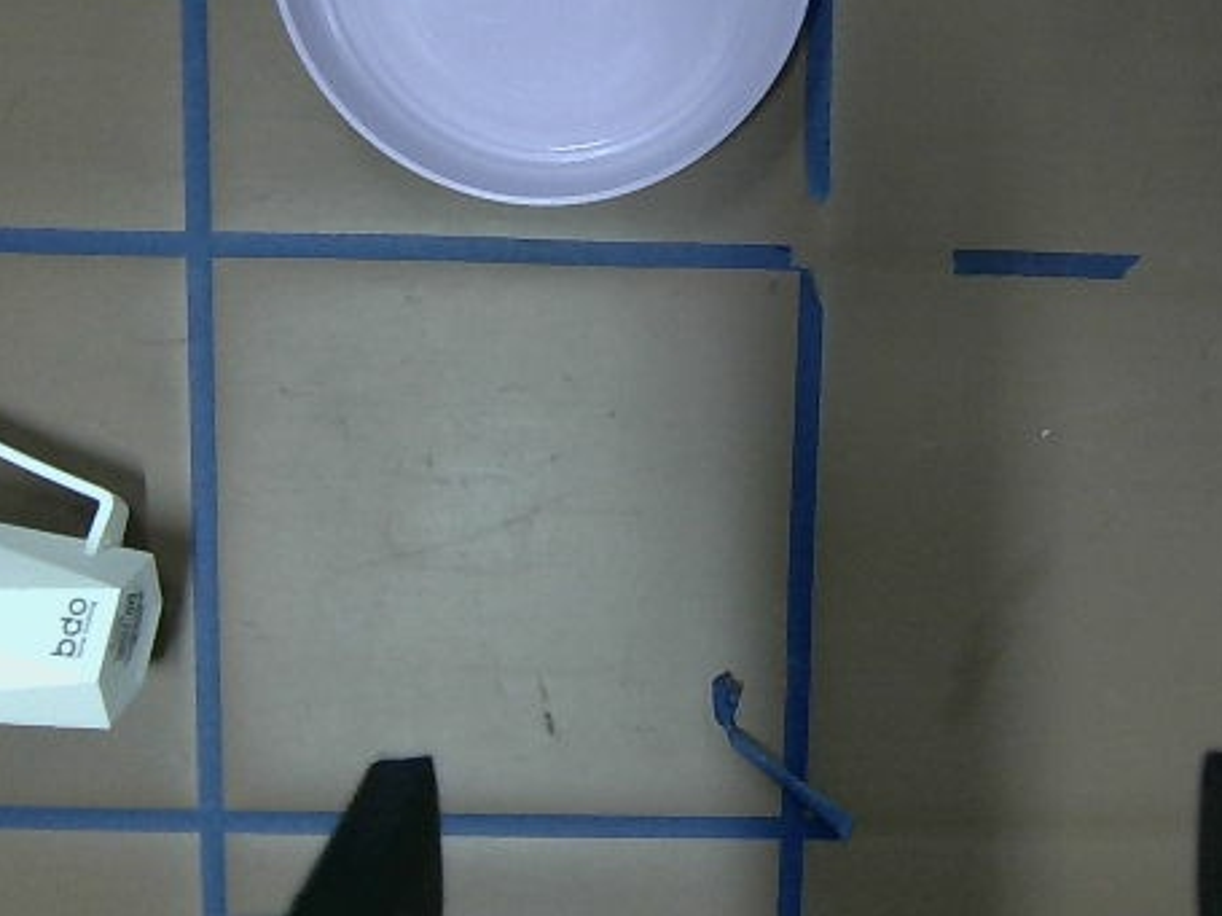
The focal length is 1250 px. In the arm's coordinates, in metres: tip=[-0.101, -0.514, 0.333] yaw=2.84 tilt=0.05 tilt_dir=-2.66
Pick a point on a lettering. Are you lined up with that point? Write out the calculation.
Lettering: at (65, 621)
Spot straight below the gripper: (737, 408)
Gap right in the picture ≈ -0.232 m
Gap up in the picture ≈ -0.061 m
Picture right, in the arm's axes = (cos(yaw), sin(yaw)) = (cos(2.84), sin(2.84)) = (-0.955, 0.297)
Picture up, in the arm's axes = (-sin(yaw), cos(yaw)) = (-0.297, -0.955)
Move = gap right × picture right + gap up × picture up = -0.232 × (-0.955, 0.297) + (-0.061) × (-0.297, -0.955) = (0.240, -0.011) m
Goal = tip + move = (-0.101, -0.514) + (0.240, -0.011) = (0.139, -0.525) m
Distance to move = √(0.240² + (-0.011)²) = 0.240 m
Lined up (within 0.02 m)? 0.240 ≥ 0.02, so no
